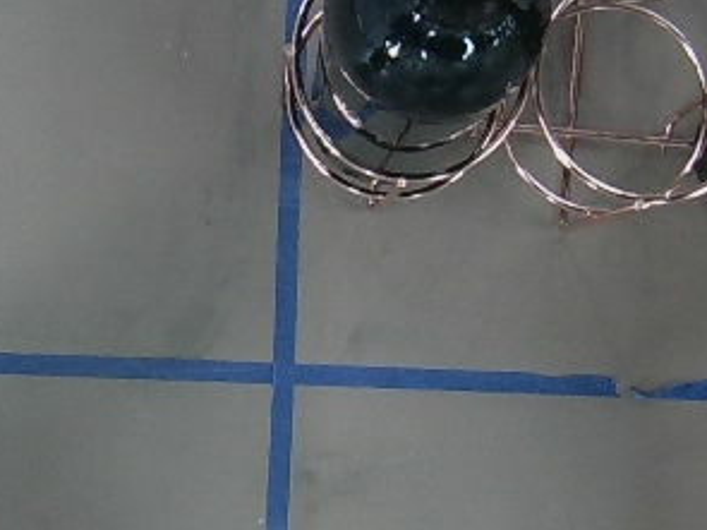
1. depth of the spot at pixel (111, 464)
49.4 cm.
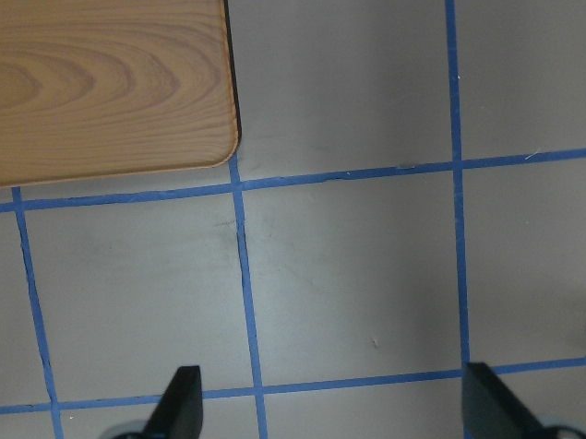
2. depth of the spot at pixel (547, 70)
44.6 cm.
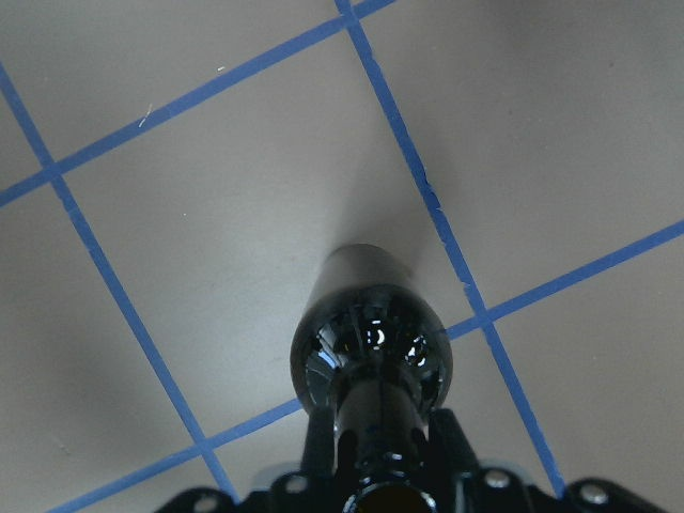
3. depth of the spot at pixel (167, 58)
34.7 cm.
